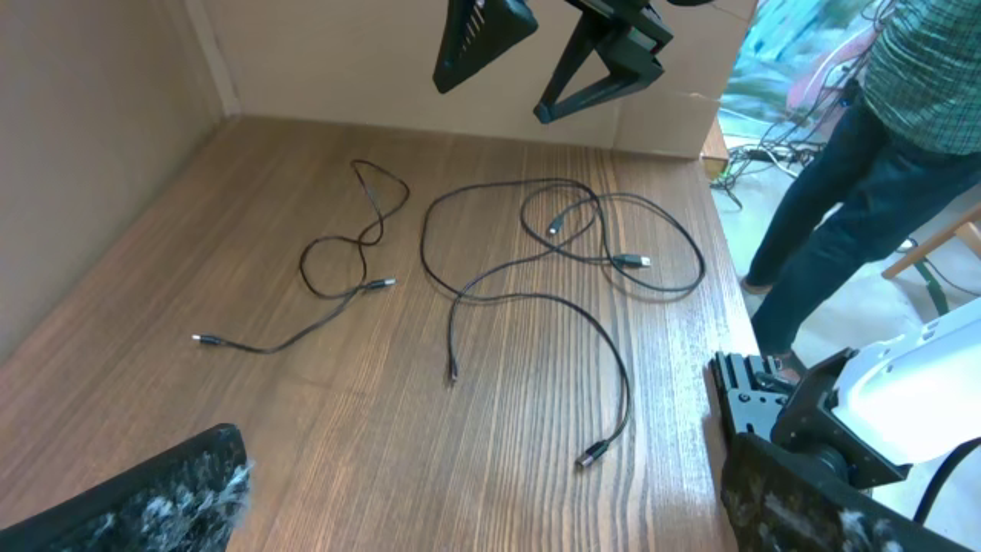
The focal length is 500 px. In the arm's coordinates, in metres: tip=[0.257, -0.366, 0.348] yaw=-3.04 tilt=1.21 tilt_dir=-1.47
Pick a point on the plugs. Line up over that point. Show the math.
Plugs: pixel (590, 454)
Going straight down, the gripper lands: below the image
Gap right in the image ≈ 0.091 m
Gap up in the image ≈ 0.152 m
Image right, in the arm's axes = (cos(yaw), sin(yaw)) = (cos(-3.04), sin(-3.04)) = (-0.995, -0.101)
Image up, in the arm's axes = (-sin(yaw), cos(yaw)) = (0.101, -0.995)
Move = gap right × image right + gap up × image up = 0.091 × (-0.995, -0.101) + 0.152 × (0.101, -0.995) = (-0.075, -0.160) m
Target = tip + move = (0.257, -0.366) + (-0.075, -0.160) = (0.182, -0.526) m
Length of the move = √((-0.075)² + (-0.160)²) = 0.177 m
Lined up to begin with (within 0.02 m)? 0.177 ≥ 0.02, so no
